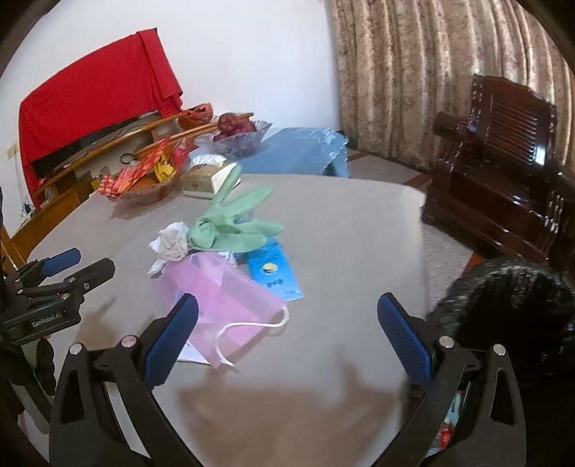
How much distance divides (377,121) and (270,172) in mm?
1866

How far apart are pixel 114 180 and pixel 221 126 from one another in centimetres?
37.3

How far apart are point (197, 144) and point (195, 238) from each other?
0.513m

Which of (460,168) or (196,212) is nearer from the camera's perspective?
(196,212)

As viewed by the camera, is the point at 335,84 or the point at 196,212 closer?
the point at 196,212

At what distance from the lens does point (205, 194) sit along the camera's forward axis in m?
0.447

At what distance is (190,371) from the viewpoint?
0.553ft

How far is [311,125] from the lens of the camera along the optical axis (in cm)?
218.1

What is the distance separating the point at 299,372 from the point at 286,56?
2.340 m

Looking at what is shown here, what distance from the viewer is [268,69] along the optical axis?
1.600 m

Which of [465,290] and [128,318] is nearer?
[465,290]

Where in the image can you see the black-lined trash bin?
[503,298]

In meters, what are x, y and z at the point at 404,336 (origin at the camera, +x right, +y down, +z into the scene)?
(0.047, 0.041, 0.073)

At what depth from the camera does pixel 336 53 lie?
1.763 meters

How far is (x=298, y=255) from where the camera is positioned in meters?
0.284

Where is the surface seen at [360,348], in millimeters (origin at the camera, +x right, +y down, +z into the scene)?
(66, 103, 175)

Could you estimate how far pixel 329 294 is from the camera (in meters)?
0.231

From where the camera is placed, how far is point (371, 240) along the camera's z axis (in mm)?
290
